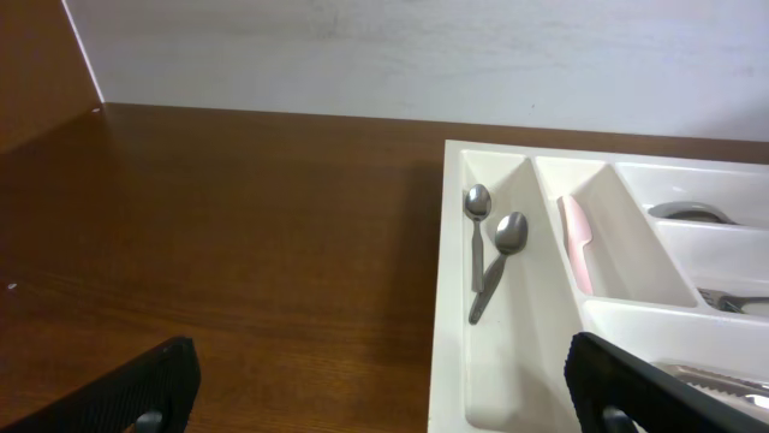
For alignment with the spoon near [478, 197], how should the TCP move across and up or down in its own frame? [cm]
9.7 to the right, 8.9 down
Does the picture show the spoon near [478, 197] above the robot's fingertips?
yes
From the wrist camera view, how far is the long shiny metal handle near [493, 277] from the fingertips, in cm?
26.0
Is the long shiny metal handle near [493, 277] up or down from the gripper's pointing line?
down
